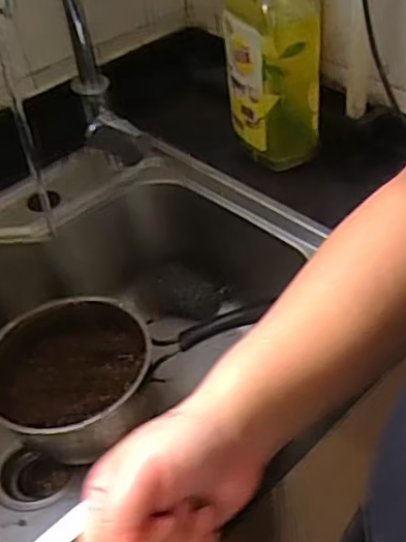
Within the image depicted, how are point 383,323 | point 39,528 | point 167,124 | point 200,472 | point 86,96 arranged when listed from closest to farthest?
point 200,472
point 383,323
point 39,528
point 86,96
point 167,124

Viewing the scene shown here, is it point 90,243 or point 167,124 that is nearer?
point 90,243

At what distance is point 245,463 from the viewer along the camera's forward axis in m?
0.322

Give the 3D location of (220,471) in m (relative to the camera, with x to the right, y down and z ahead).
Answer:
(0.009, 0.100, 0.310)

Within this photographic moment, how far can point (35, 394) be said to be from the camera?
764 millimetres

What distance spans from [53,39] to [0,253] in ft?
0.932

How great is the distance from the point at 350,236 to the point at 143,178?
0.500m

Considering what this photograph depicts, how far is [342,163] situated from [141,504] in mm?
618

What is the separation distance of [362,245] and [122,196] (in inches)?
20.43

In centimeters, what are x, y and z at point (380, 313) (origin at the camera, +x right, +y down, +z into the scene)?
(10.2, 2.5, 35.2)

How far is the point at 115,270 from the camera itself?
0.892 m

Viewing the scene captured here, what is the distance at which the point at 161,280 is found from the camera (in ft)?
3.024

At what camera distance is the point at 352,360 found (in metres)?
0.352

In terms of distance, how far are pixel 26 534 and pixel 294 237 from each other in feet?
1.466

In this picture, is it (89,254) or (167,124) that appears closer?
(89,254)

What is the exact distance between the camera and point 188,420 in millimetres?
315

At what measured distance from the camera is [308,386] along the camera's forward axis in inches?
13.43

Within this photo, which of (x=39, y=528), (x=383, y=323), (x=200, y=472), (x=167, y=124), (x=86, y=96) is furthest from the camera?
(x=167, y=124)

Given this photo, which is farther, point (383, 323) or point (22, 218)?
point (22, 218)

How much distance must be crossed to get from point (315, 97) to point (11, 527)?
23.80 inches

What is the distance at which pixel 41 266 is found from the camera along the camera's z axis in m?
0.840

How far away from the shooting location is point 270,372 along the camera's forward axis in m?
0.337

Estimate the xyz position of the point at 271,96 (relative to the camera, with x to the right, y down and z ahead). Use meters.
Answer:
(0.082, -0.199, 0.761)
